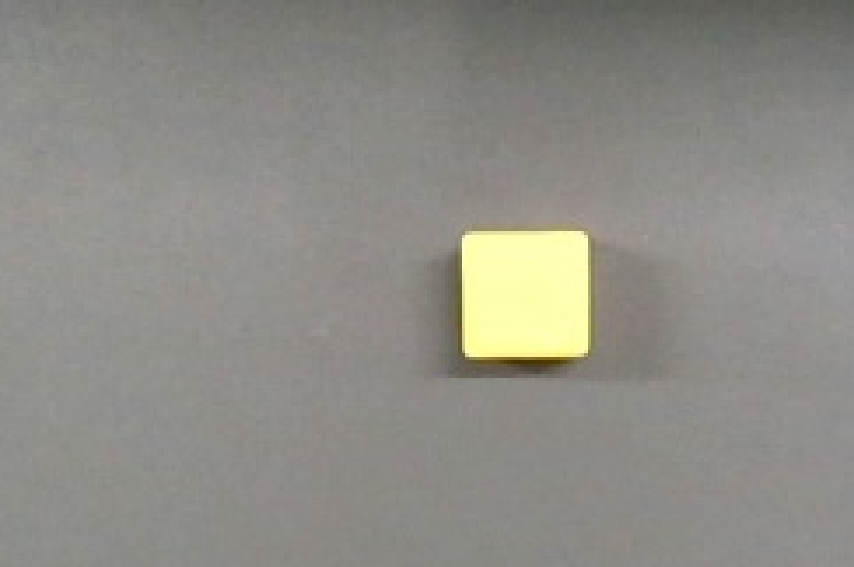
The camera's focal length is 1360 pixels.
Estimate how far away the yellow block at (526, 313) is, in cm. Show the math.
Actual size ≈ 5.0 cm
Edge pixels: (526, 232), (526, 358)
Size in the image = 358 − 232 = 126 px
Distance = focal length × actual size ÷ size in the image = 1360 × 5.0 ÷ 126 = 54.0 cm
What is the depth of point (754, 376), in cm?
58.8
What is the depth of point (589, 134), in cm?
58.3
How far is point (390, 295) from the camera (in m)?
0.595
